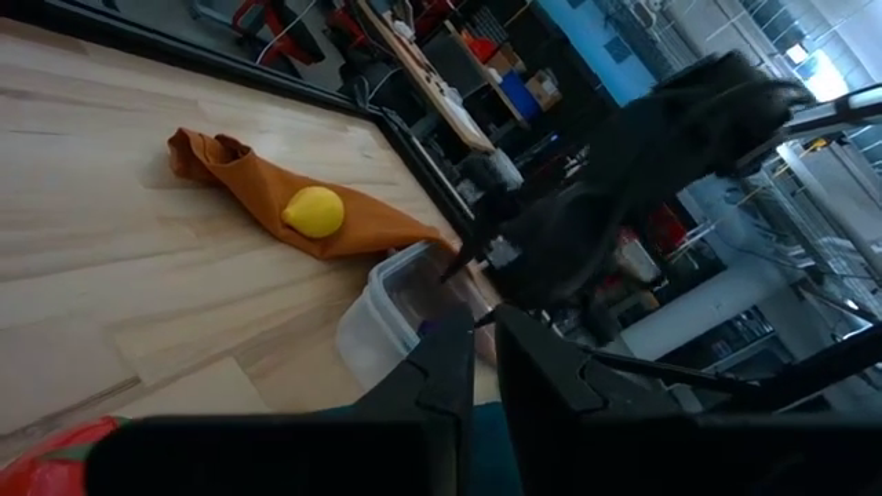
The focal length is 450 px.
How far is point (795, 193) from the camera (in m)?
4.04
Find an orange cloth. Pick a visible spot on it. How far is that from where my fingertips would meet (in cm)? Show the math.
Where the fingertips would meet: at (485, 330), depth ≈ 11.0 cm
Orange cloth: at (212, 160), depth ≈ 30.2 cm
Ahead = object depth - fingertip depth = 30.2 - 11.0 = 19.2 cm
Right of the fingertips ≈ -16.7 cm
Down from the fingertips ≈ -8.2 cm
Total distance = sqrt(ahead^2 + right^2 + down^2) = sqrt(19.2^2 + (-16.7)^2 + (-8.2)^2) = 26.7 cm
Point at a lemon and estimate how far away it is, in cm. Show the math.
Pixel: (313, 211)
Edges: (293, 197), (339, 227)
Span in the image = sqrt((339 - 293)^2 + (227 - 197)^2) = 55 px
True span ≈ 4.6 cm
Distance = focal length * true span / span in the image = 450 * 4.6 / 55 = 37.6 cm
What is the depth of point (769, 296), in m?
4.34
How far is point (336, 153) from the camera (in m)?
0.57
